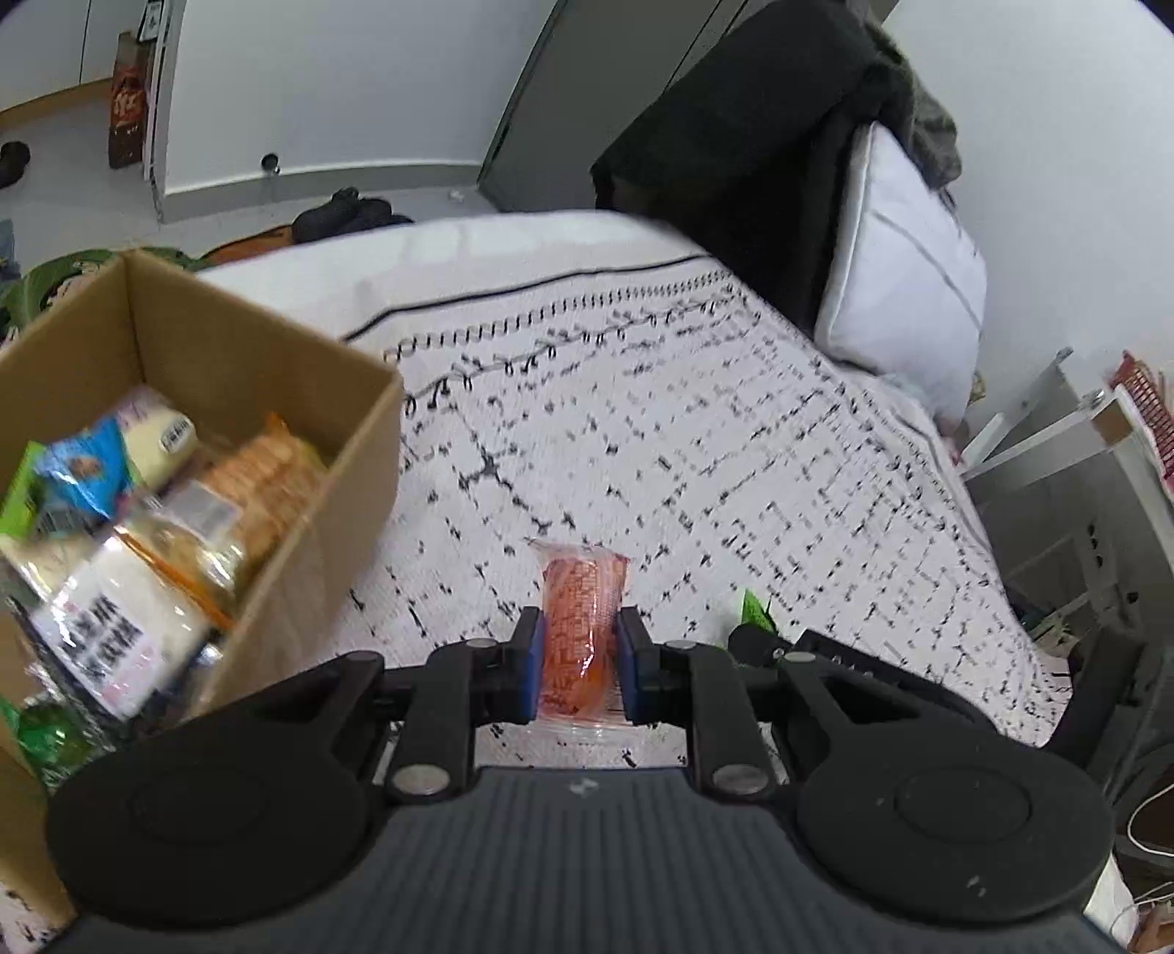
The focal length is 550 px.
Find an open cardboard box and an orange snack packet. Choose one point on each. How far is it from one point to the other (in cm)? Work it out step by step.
Open cardboard box: pixel (243, 352), depth ~ 17.5 cm
Orange snack packet: pixel (580, 624), depth ~ 14.3 cm
Difference across the image ~ 15.7 cm
Depth difference = 17.5 - 14.3 = 3.2 cm
Total distance = sqrt(difference across the image**2 + depth difference**2) = sqrt(15.7**2 + 3.2**2) = 16.0 cm
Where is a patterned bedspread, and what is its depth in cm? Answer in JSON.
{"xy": [698, 439], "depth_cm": 35.4}
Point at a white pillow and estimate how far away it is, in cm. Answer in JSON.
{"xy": [902, 271], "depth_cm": 47.3}
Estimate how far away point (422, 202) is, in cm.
124.4
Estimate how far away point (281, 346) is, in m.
0.170
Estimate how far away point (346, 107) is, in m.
0.942
